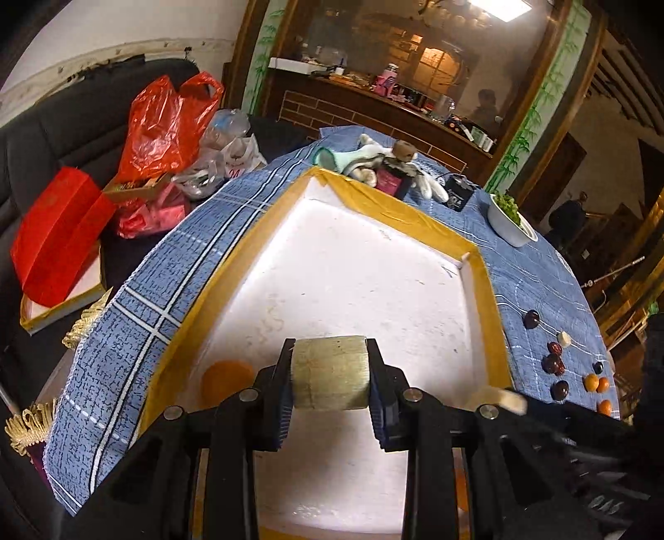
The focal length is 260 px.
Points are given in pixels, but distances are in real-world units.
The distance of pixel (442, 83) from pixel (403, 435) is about 1436 mm.
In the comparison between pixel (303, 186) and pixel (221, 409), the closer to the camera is pixel (221, 409).
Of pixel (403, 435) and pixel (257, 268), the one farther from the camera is pixel (257, 268).
